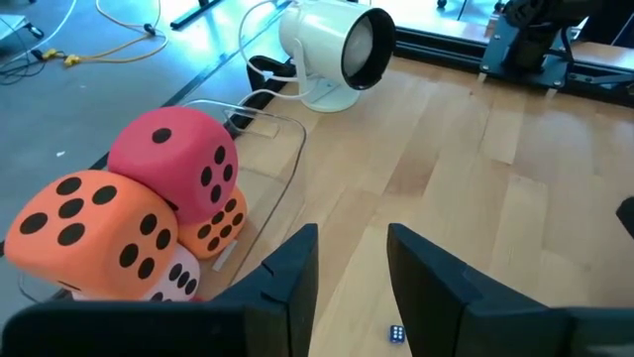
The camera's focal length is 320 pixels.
<question>Between the claim that the small blue die at pixel (394,335) is further left than the red die at pixel (172,152) and the claim that the red die at pixel (172,152) is further left than the small blue die at pixel (394,335), which is correct, the second claim or the first claim?</question>
<answer>the second claim</answer>
<question>To separate the red die at pixel (172,152) from the small blue die at pixel (394,335) by inserting the gripper between them, on which side of the red die at pixel (172,152) does it enter in the image, right or left?</question>
<answer>right</answer>
